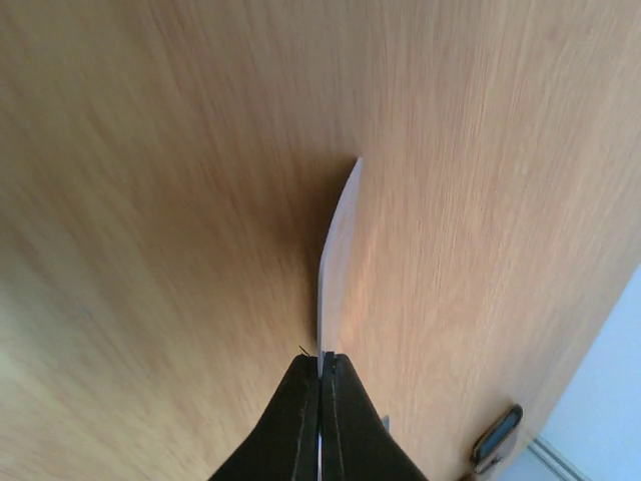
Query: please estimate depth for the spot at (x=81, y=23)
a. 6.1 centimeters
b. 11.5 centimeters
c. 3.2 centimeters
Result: a.
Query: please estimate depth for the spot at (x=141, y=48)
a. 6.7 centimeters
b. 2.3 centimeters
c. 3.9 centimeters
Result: a.
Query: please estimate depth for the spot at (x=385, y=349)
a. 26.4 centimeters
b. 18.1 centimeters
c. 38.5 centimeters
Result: b.
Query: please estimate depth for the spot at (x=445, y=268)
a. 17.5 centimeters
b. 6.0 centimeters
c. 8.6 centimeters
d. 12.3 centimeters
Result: a.
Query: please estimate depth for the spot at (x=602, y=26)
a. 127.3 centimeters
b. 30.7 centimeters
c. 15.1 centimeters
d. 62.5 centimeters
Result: c.
